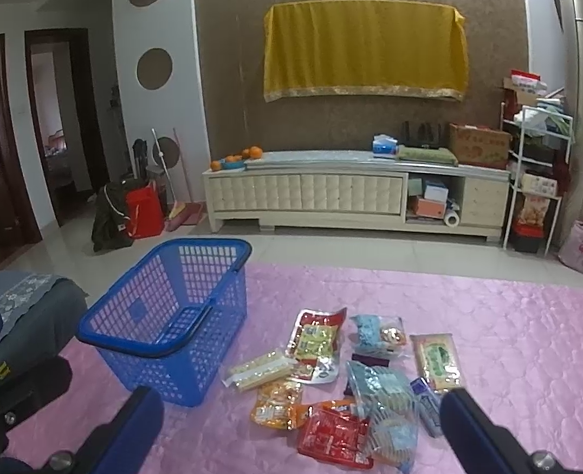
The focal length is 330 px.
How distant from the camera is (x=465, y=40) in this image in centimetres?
140.4

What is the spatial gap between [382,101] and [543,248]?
4.077ft

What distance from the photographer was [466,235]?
1.699m

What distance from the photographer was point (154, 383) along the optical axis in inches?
13.83

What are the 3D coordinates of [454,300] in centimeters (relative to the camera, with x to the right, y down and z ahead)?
(28.9, 10.5, 52.9)

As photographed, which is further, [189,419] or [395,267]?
[395,267]

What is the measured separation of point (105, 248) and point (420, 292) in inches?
77.61

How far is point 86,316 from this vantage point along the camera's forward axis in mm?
354

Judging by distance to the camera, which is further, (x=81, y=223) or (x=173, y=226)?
(x=81, y=223)

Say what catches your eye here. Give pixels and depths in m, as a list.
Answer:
- red packet (334, 437): 0.304 m
- empty blue basket (169, 322): 0.522 m
- snack packets (373, 391): 0.319 m
- pink counter (542, 358): 0.375 m

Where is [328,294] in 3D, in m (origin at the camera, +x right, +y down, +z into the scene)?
(0.064, 0.101, 0.575)

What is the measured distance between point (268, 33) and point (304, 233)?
3.881 ft

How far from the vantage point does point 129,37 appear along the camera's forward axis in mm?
1813

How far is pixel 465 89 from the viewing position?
5.048 ft

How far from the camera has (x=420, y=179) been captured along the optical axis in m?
1.633

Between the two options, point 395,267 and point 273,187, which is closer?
point 395,267

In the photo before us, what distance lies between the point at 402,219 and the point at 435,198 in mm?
214

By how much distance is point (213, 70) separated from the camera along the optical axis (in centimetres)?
188.6
